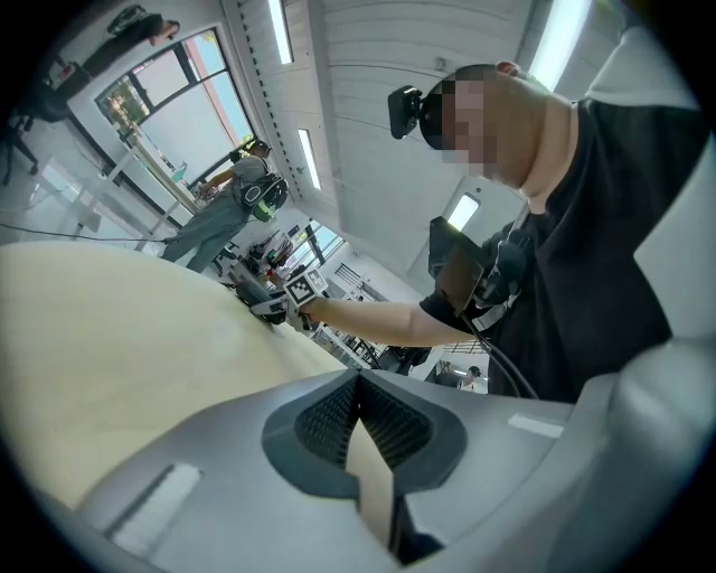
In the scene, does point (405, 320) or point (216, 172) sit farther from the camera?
point (216, 172)

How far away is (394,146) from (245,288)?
2.301 metres

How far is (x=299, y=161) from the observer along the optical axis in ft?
10.449

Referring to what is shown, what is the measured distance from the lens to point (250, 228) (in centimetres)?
346.2

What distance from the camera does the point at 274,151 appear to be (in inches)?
119.99

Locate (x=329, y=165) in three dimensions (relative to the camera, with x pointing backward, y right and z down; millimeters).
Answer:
(-2427, -448, -2000)

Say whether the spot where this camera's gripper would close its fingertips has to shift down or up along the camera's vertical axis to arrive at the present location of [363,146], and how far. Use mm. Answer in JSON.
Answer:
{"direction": "up", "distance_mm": 2018}

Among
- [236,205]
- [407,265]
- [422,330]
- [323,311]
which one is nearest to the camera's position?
[422,330]

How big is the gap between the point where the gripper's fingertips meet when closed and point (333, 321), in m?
0.306

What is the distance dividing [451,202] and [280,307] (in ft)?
6.922

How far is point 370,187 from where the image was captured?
2561 mm

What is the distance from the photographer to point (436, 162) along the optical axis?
1549mm

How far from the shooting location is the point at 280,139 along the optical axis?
112.03 inches

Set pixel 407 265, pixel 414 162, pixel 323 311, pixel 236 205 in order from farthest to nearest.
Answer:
pixel 407 265
pixel 414 162
pixel 236 205
pixel 323 311

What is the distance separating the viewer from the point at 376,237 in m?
3.646

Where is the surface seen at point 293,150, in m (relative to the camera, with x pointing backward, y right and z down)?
(-2.954, -1.364, -2.938)

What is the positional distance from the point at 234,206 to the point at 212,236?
1.053ft

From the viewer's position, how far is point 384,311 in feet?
1.223

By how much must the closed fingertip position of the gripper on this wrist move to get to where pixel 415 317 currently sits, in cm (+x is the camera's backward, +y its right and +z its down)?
(-23.7, 11.9, 1.5)

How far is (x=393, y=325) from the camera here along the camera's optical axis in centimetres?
35.8

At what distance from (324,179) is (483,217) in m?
2.737

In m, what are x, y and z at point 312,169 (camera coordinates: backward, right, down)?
(-2.511, -0.752, -1.995)

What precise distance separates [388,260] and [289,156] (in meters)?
3.432

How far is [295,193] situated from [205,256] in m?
3.954

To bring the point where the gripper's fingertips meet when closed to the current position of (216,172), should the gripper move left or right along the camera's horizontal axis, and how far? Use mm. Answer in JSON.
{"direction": "left", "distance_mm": 3029}

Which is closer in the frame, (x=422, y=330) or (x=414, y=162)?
(x=422, y=330)

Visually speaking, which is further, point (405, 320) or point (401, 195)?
point (401, 195)
